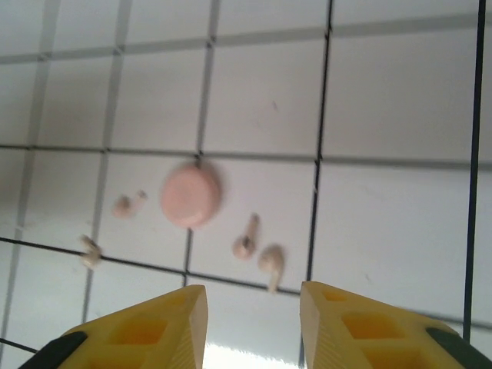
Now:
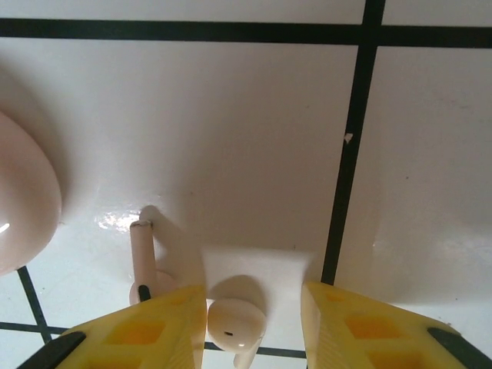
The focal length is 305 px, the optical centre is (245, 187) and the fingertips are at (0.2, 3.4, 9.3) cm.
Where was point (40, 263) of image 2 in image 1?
[199, 232]
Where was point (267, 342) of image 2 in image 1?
[284, 281]
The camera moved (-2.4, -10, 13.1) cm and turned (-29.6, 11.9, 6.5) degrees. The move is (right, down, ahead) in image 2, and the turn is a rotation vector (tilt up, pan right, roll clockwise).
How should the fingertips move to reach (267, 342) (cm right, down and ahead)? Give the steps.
In image 1: (284, 281)
Lens distortion: small
Without the rotation = (284, 281) rotated by (29.6, -11.9, -6.5) degrees = (220, 118)
Shift in y = 118 - 342 = -224 px
Pixels from centre = 118 - 187 = -69 px
Depth = (focal length × move down - pixels from centre × move ahead) / shift = (305 × (-10) - (-69) × 13.1) / (-224) = (-3050 - (-903.9)) / (-224) = -2146.1 / (-224) = 9.6 cm
Right of the camera = (x - centre x) × depth / focal length = (267 - 245) × 9.6 / 305 = 0.7 cm
Down from the camera = (y - centre y) × depth / focal length = (342 - 187) × 9.6 / 305 = 4.9 cm
Offset = (right, down, depth) - fingertips = (0.7, 4.9, 9.6) - (0.2, 3.4, 9.3) = (0.5, 1.5, 0.3) cm
Between the fingers? maybe
